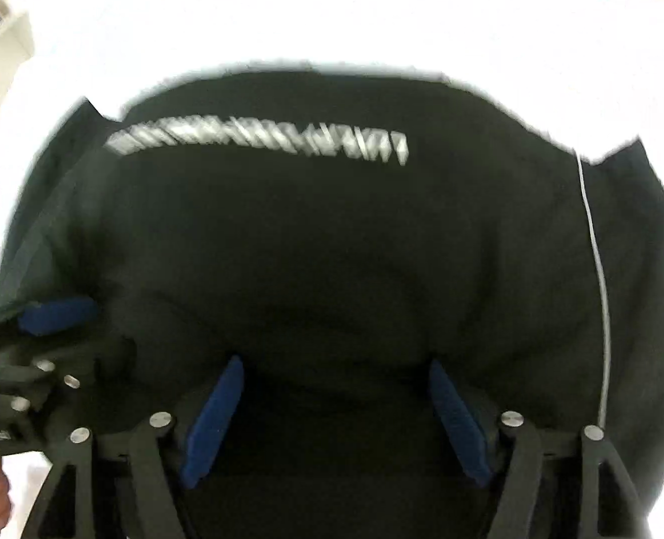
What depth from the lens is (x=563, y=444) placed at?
0.195ft

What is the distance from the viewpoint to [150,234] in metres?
0.122

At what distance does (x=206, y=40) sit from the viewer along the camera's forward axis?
366 millimetres

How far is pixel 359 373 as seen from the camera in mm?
113

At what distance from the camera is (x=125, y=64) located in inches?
15.77

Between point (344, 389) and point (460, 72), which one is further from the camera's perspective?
point (460, 72)

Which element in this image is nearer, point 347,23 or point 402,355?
point 402,355

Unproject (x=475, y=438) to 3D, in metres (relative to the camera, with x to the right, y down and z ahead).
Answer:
(0.040, 0.047, 0.070)

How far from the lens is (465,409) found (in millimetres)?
81

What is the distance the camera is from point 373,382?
4.42 inches

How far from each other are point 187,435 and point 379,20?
465 millimetres

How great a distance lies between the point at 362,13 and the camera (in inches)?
12.73

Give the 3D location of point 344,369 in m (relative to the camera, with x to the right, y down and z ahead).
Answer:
(0.005, 0.038, 0.113)

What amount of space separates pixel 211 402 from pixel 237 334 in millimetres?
37

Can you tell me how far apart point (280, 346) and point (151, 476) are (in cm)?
7.1

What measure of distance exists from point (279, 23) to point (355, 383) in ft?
1.581

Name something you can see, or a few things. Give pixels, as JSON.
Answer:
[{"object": "table", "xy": [337, 10]}, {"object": "garment", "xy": [337, 244]}]

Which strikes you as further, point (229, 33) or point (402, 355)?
point (229, 33)
